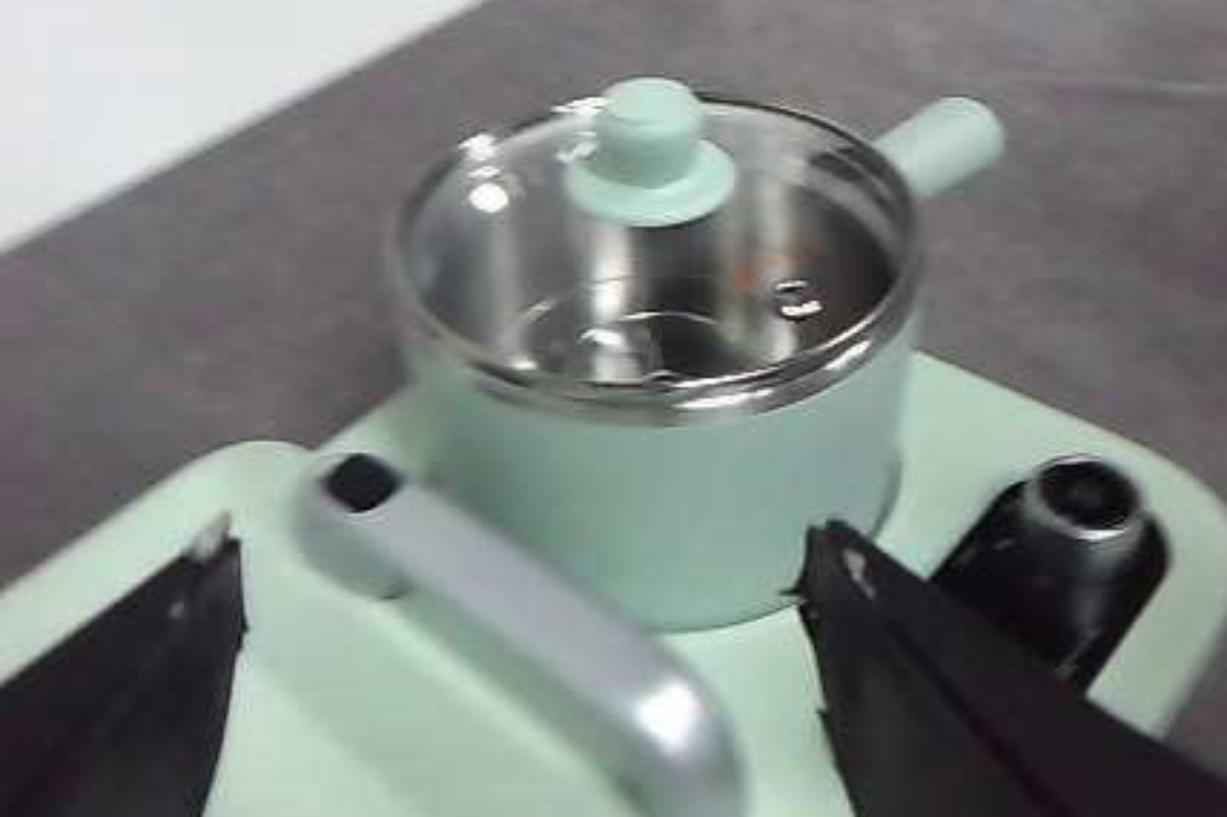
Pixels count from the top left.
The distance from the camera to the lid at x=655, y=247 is 38 cm.
